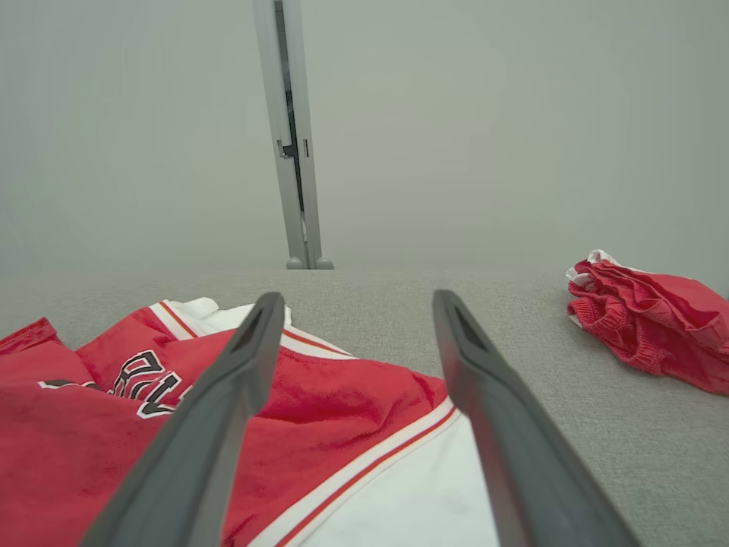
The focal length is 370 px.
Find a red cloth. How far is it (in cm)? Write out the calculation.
Pixel: (676, 333)
Edges: (687, 382), (716, 293)
Span in pixels = sqrt((716 - 687)^2 + (382 - 293)^2) = 94 px
Real span: about 7.3 cm
Distance = focal length * real span / span in pixels = 370 * 7.3 / 94 = 28.7 cm
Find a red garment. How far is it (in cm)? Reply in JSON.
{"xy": [15, 445], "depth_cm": 23.6}
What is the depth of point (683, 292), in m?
0.291
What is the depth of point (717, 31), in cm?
60.2
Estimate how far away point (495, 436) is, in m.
0.068
